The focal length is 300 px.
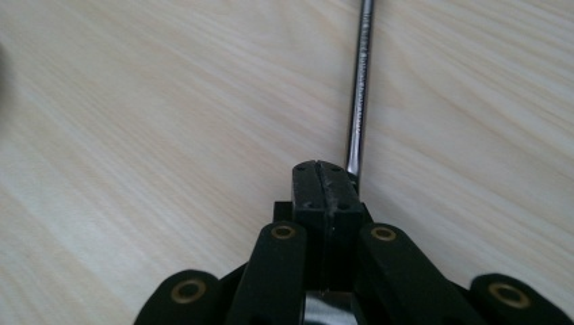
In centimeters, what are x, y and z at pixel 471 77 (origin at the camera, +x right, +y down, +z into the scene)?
(8.2, -3.8, 13.0)

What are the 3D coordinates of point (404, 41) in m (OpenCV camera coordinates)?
(0.055, -0.057, 0.137)

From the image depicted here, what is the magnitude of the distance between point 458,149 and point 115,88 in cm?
15.5

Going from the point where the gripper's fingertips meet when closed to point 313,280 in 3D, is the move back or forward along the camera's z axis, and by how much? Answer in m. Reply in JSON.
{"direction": "back", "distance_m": 0.036}

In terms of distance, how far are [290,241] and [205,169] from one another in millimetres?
69

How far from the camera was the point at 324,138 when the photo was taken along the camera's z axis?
0.410ft

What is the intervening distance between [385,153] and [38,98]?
161mm

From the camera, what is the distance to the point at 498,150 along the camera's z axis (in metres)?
0.119

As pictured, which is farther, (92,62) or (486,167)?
(92,62)

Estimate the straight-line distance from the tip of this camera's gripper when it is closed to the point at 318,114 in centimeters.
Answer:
3.2

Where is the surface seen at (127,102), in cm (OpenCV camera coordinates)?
(-7.3, -2.8, 13.5)

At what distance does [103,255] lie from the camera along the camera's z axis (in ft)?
0.378

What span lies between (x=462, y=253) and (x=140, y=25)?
178 mm

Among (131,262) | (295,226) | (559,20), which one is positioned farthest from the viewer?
(559,20)

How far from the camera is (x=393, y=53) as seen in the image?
136mm

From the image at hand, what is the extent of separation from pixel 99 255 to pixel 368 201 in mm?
109

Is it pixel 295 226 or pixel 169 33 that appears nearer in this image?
pixel 295 226

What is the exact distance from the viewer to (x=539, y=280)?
0.103m

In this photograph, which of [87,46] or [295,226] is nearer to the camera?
[295,226]

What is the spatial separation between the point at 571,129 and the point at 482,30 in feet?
0.187

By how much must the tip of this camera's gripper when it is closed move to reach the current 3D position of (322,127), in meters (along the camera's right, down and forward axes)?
(0.007, -0.021, 0.014)

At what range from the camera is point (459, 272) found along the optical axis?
10.6 centimetres

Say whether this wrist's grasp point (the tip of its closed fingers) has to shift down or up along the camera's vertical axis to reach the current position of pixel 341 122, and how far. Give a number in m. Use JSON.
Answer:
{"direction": "up", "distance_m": 0.024}

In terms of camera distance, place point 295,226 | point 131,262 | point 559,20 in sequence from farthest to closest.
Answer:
1. point 559,20
2. point 131,262
3. point 295,226

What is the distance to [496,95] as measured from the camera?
12.7 cm

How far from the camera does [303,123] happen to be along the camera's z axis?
12.8cm

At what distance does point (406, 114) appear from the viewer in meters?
0.126
